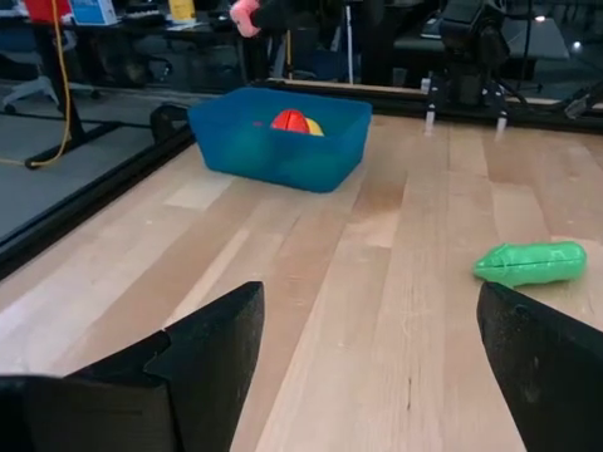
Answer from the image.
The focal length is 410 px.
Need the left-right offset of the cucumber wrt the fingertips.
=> 122 mm right
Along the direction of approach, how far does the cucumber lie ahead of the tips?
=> 177 mm
